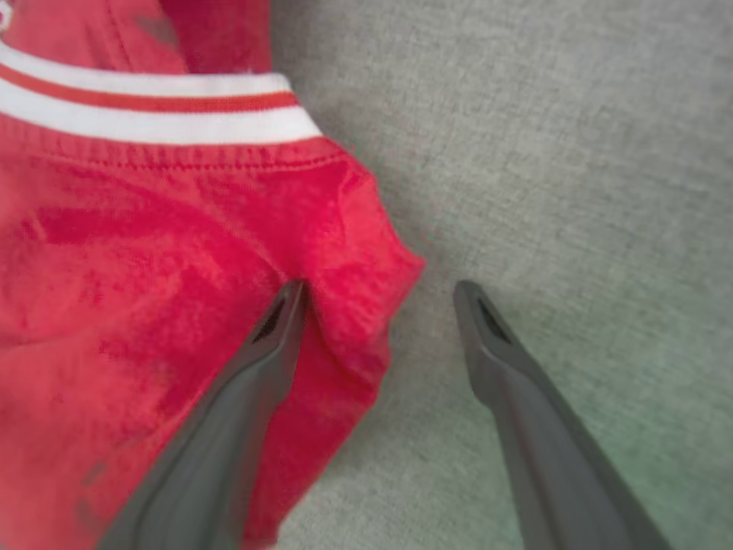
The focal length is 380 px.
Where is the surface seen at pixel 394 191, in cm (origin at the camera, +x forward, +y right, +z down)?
(10.1, 0.8, -2.3)

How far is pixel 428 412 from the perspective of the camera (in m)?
0.101

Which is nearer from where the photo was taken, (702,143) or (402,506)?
(702,143)

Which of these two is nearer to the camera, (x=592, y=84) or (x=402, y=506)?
(x=592, y=84)

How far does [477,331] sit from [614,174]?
0.159 ft

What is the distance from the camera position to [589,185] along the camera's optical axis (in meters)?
0.085

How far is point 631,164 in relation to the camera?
0.082m

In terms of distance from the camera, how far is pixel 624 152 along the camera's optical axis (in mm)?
83

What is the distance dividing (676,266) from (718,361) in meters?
0.023

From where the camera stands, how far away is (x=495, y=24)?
91 mm

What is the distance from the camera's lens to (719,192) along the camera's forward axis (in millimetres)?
77

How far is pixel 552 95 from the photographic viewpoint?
0.287 ft

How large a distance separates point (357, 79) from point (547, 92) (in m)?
0.050

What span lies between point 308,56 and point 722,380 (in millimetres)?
134

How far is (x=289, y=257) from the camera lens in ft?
0.333

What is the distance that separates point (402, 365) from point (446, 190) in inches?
1.91

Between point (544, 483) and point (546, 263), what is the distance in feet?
0.162

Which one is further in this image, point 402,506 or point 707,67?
point 402,506

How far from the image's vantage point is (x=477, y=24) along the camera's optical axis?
92 mm

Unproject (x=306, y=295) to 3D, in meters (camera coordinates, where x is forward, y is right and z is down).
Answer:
(0.101, -0.016, 0.005)

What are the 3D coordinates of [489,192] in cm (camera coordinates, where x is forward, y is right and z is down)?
(9.3, 3.1, -2.1)
